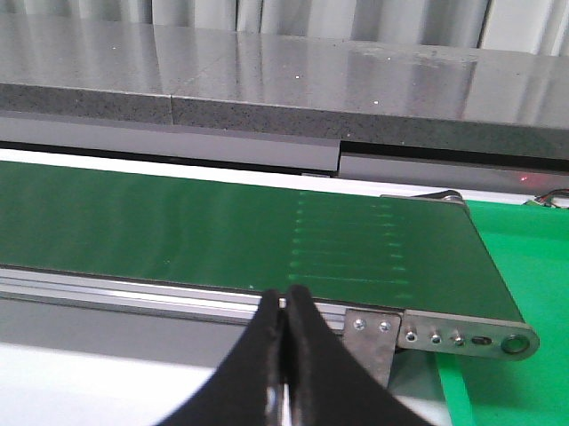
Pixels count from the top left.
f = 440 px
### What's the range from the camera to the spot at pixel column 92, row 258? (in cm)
30.1 cm.

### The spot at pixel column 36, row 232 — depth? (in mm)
325 mm.

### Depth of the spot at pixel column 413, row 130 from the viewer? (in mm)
548 mm.

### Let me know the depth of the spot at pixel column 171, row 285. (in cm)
28.3 cm.

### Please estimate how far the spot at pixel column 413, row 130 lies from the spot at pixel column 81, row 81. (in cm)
43.8 cm.

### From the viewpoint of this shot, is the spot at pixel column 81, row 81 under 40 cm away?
Nope.

